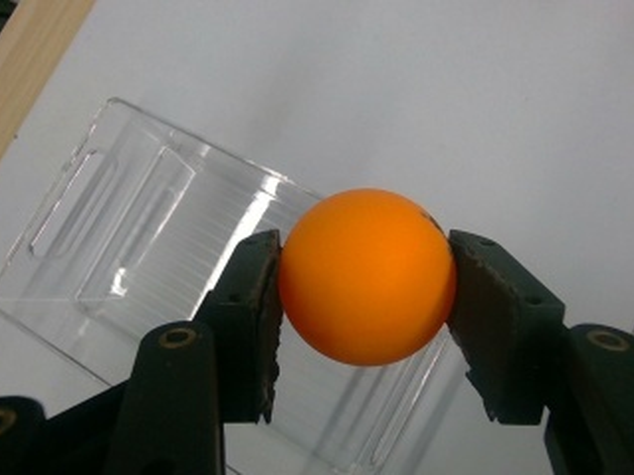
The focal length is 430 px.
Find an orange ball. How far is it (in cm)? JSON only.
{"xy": [365, 274], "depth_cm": 7.7}
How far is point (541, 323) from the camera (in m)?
0.064
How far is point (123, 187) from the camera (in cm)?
35.8
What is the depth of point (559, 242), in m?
0.309
